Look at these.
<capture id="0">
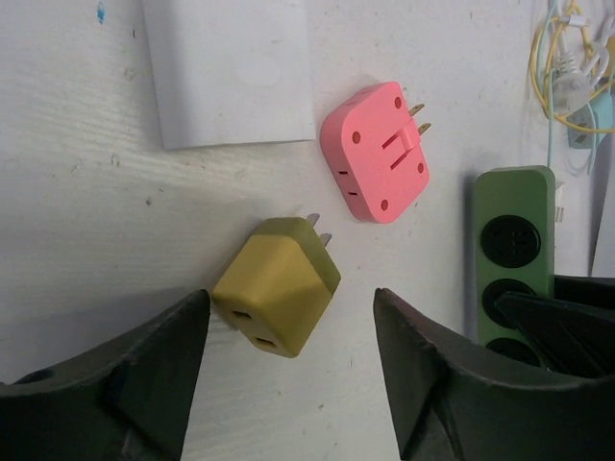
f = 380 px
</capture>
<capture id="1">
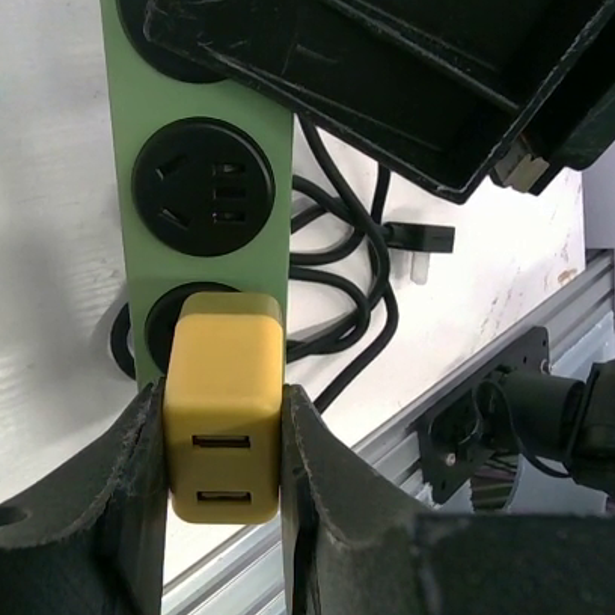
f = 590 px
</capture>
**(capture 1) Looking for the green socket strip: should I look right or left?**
left

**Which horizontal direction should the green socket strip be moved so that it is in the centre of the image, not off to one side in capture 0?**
left

